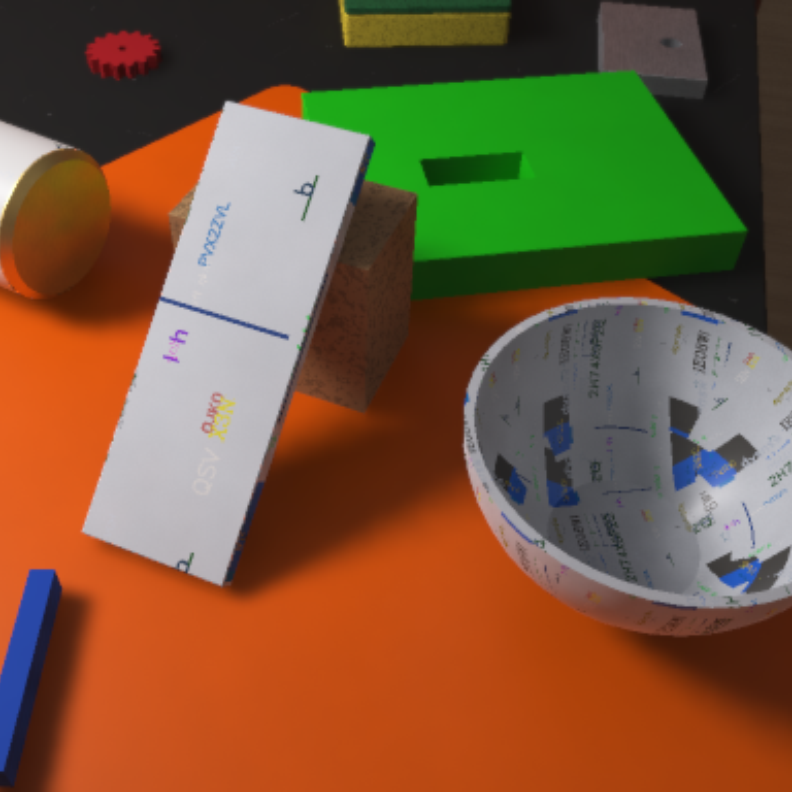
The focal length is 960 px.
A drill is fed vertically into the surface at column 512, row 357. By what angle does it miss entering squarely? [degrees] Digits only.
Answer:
81
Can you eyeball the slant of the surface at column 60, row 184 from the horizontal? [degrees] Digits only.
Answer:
90
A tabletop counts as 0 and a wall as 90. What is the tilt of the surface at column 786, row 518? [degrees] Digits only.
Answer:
59
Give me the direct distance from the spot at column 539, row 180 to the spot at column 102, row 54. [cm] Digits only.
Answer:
31.1
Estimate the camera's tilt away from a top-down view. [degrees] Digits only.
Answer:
43
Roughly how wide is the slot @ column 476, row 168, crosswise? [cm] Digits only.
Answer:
2.5
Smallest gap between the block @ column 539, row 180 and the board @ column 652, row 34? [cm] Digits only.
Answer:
2.4
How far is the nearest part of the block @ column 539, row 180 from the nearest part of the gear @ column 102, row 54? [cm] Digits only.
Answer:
12.5
